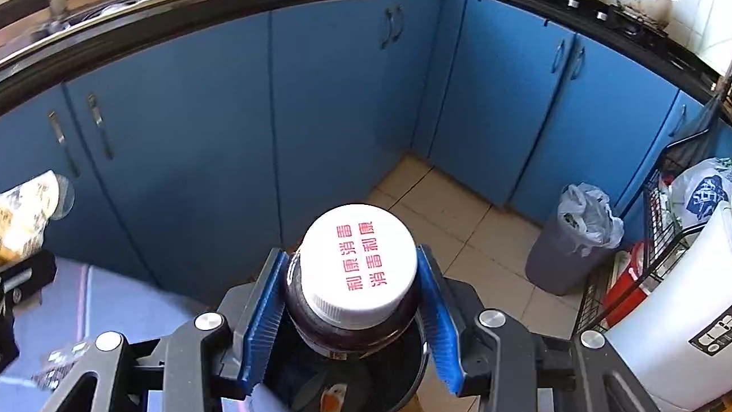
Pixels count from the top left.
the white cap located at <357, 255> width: 2.9 cm
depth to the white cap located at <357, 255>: 8.7 cm
